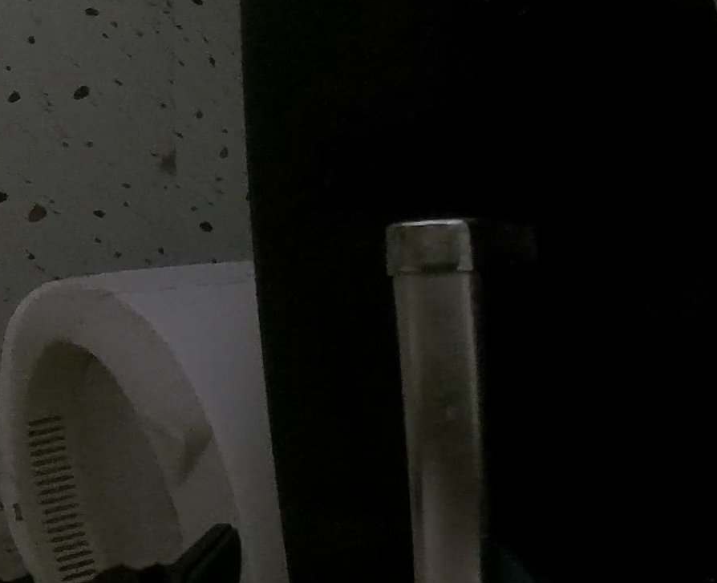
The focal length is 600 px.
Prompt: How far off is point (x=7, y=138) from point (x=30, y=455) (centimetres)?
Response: ~32.4cm

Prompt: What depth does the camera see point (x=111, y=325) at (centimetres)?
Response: About 31.9cm.

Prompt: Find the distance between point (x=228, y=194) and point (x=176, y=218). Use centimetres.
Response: It's about 7.9cm.

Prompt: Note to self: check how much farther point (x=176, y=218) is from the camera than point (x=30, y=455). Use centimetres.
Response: Point (x=176, y=218) sits 25.9cm further back.

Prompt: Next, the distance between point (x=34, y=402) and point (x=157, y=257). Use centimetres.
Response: About 26.7cm apart.

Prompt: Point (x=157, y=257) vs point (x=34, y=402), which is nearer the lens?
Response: The nearer one is point (x=34, y=402).

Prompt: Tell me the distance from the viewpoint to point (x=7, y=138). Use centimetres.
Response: 51.5cm from the camera.

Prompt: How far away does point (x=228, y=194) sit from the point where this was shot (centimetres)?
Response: The camera is 70.2cm from point (x=228, y=194).

